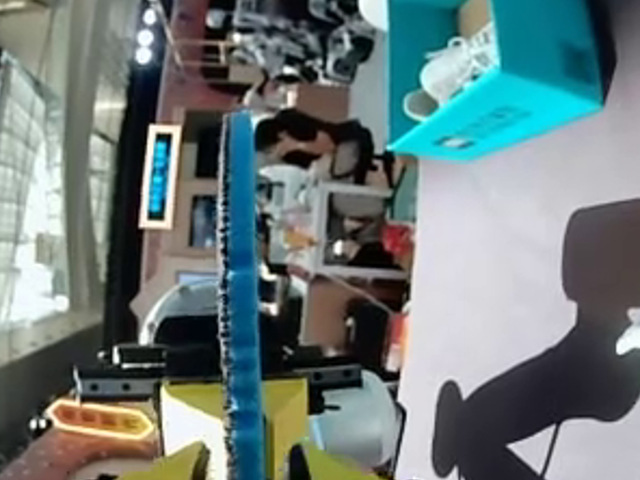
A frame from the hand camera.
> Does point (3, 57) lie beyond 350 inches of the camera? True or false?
False
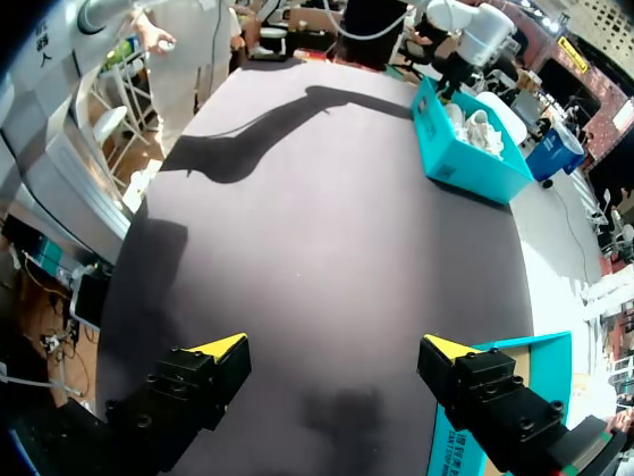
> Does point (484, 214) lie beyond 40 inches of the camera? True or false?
False
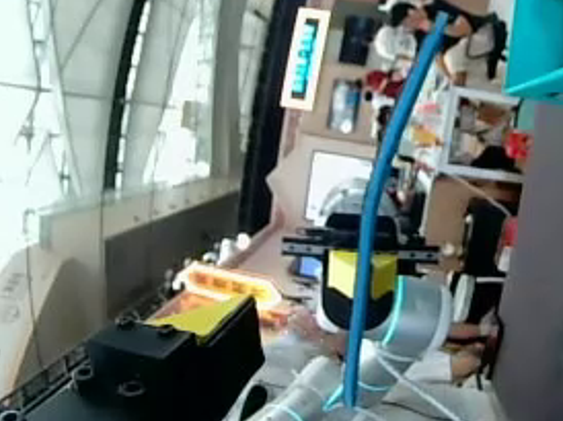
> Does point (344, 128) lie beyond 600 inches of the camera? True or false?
False
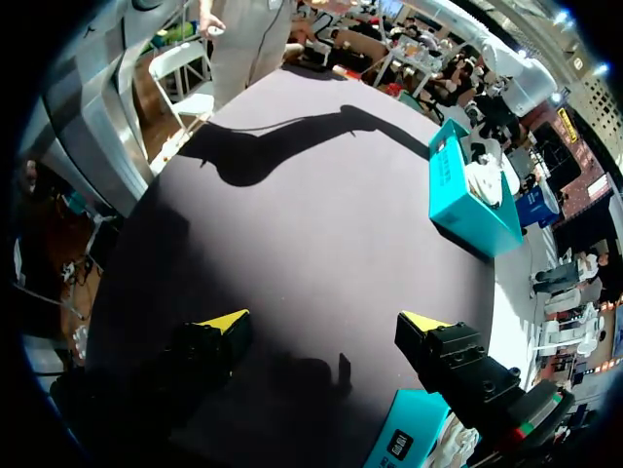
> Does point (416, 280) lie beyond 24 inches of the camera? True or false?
False
